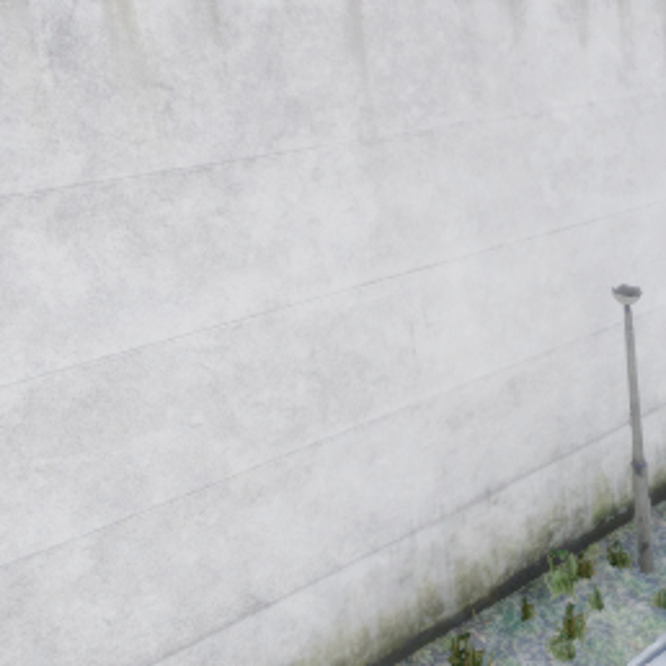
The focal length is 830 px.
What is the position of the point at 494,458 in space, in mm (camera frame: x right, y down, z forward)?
(1799, 1332, 9165)

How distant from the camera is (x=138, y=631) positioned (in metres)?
7.44

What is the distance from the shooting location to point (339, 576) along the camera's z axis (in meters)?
8.39

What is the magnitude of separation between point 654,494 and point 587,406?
6.33 feet

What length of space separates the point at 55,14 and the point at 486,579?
23.3 ft

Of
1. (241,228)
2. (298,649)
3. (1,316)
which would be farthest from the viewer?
(298,649)

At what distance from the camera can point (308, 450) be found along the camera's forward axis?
794cm

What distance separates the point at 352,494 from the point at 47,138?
4.27 m

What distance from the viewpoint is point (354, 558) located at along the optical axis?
8.44 m

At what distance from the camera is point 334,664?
8.55 m

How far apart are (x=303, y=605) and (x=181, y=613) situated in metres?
1.19

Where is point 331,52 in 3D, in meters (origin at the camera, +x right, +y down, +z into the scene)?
(0.00, -2.55, 7.26)

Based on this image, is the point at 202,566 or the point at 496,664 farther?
the point at 496,664

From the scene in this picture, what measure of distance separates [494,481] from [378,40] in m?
4.89

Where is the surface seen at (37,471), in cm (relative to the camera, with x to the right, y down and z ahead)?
(-218, 99, 676)

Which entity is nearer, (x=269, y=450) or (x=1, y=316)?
(x=1, y=316)

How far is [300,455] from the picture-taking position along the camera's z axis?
7907mm

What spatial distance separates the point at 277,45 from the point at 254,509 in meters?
4.10

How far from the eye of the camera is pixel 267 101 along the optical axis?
7051 millimetres

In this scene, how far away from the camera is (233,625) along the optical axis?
7.89 meters

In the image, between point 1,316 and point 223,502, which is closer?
point 1,316

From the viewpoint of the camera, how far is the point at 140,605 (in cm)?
740

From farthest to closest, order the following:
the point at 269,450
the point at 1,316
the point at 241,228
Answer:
1. the point at 269,450
2. the point at 241,228
3. the point at 1,316
